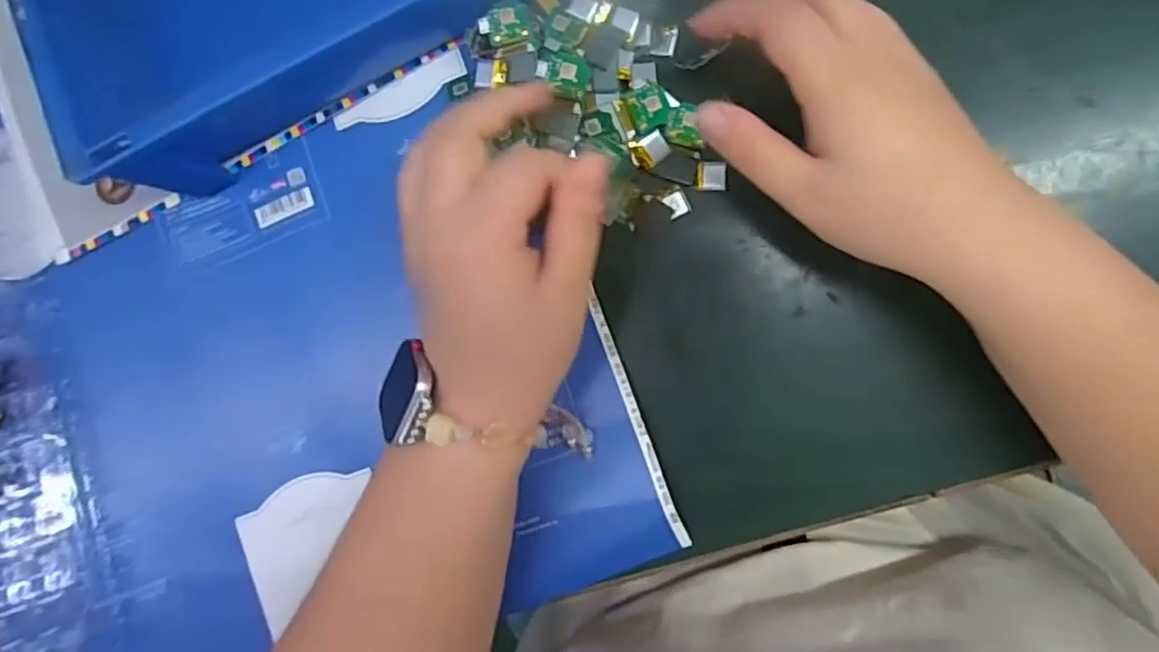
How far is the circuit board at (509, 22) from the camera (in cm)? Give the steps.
Opposite edges: (476, 25), (535, 25)
Real span ~ 2.9 cm
Span in the image = 535 - 476 = 59 px
Focal length ~ 690 px
Depth = focal length * real span / span in the image = 690 * 2.9 / 59 = 33.9 cm
